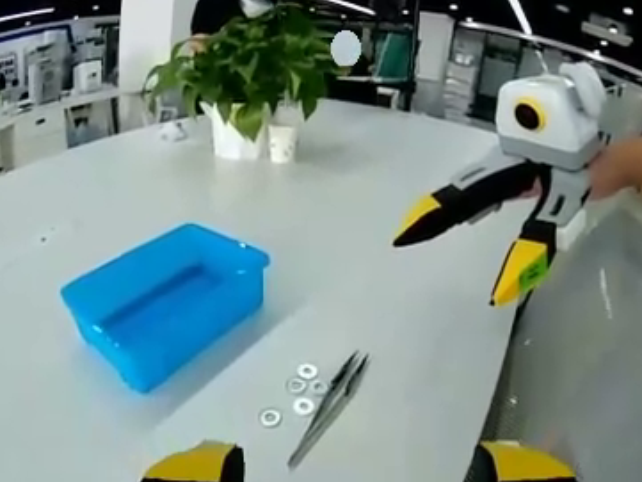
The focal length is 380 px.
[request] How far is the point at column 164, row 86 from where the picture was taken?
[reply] approx. 65.2 centimetres
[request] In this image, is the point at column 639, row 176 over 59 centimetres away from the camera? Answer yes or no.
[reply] no
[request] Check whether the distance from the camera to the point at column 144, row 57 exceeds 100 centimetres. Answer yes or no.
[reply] yes
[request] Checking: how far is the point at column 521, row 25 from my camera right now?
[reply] approx. 442.0 centimetres
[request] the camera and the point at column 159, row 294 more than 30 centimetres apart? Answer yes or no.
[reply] yes
